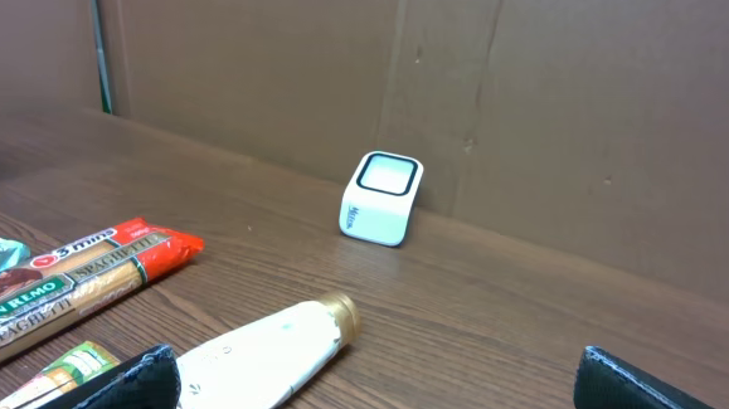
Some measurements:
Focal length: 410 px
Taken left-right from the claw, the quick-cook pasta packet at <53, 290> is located 26.0 cm left.
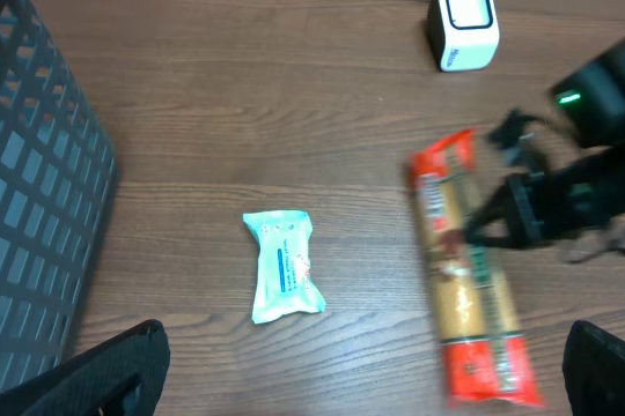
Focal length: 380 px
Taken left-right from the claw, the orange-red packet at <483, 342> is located 12.1 cm right.
